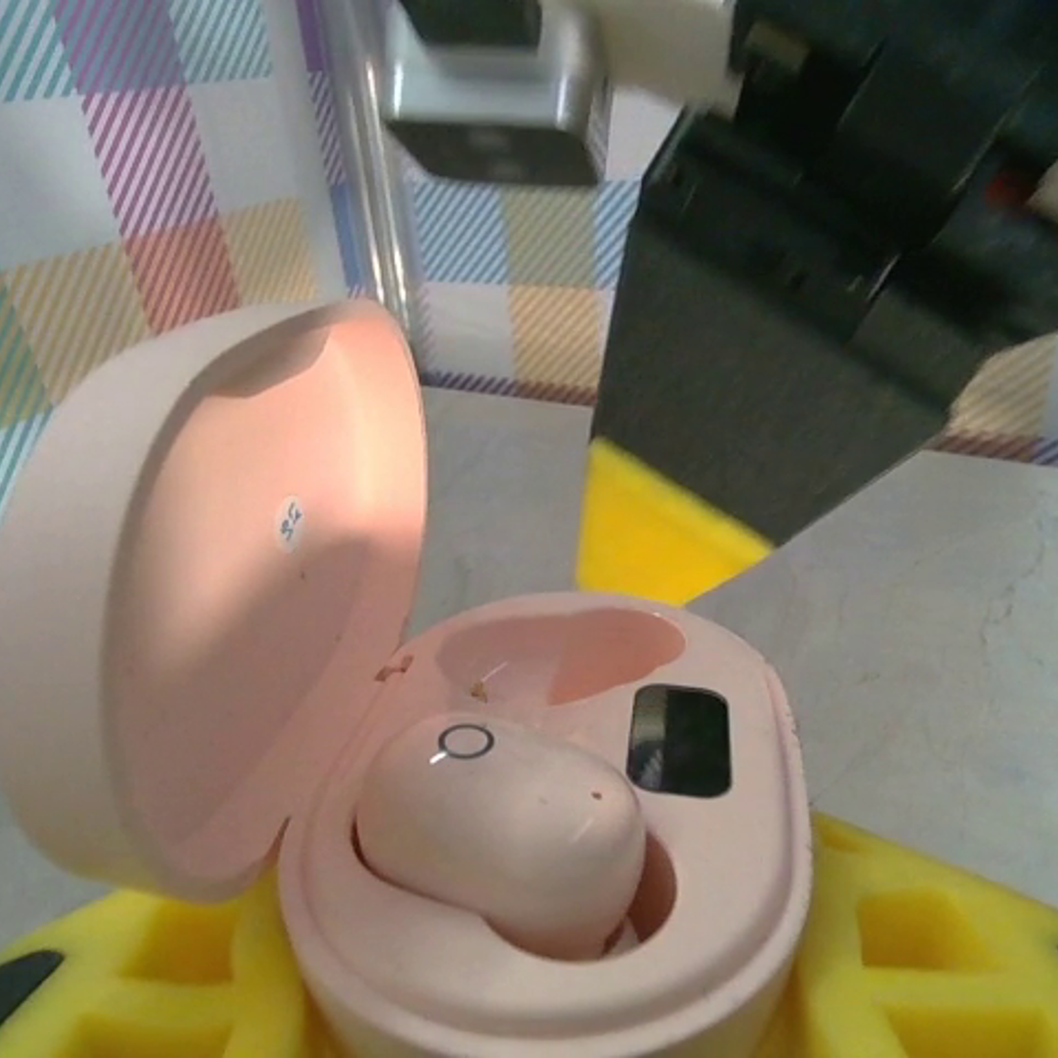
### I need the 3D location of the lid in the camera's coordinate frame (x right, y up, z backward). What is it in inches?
(-1.1, -0.1, -2.7)

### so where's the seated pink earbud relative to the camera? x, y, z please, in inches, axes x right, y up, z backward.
(-0.2, -0.7, -2.2)

